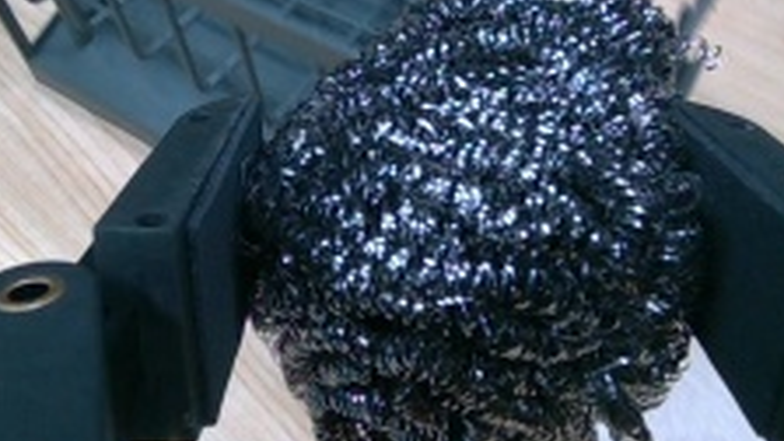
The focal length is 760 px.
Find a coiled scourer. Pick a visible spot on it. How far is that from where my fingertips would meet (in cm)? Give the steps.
Where the fingertips would meet: at (458, 173), depth ~ 11.2 cm
Coiled scourer: at (477, 232), depth ~ 7.4 cm
Ahead = object depth - fingertip depth = 7.4 - 11.2 = -3.8 cm
Right of the fingertips ~ -0.1 cm
Down from the fingertips ~ 0.4 cm
Total distance = sqrt(ahead**2 + right**2 + down**2) = sqrt((-3.8)**2 + (-0.1)**2 + 0.4**2) = 3.8 cm
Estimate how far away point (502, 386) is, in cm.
7.5
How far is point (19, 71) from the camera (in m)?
0.315
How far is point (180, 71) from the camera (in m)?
0.282
